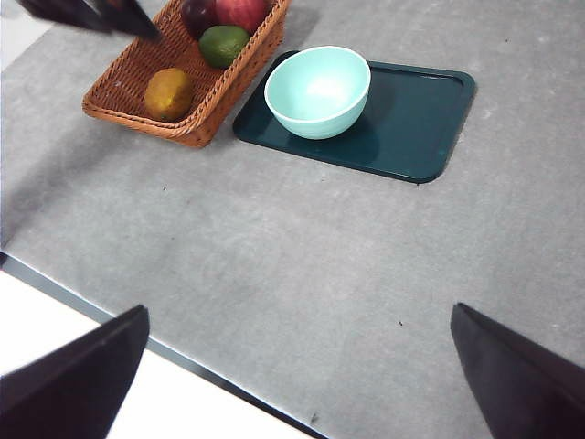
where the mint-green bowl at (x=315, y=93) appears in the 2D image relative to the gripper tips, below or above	above
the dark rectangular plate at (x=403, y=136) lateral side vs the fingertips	right
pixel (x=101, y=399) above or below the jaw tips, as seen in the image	below
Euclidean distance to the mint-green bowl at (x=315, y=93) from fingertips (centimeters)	43.5
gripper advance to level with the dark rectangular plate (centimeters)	36.1
